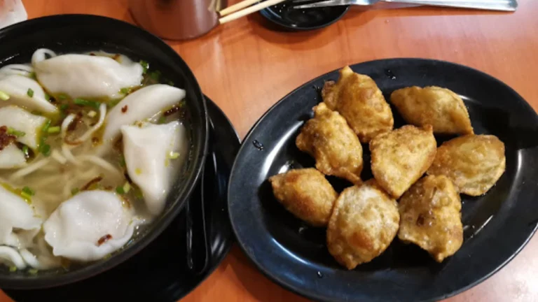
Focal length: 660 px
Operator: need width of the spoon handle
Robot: ~0.014 metres
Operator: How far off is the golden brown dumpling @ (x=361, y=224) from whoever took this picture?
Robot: ~0.460 metres
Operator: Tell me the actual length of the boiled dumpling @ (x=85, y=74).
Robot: ~0.077 metres
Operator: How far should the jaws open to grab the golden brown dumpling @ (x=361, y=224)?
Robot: ~0.047 metres
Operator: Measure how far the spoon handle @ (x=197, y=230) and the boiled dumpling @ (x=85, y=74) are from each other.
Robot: ~0.138 metres
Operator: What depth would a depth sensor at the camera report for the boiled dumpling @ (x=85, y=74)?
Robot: ~0.469 metres
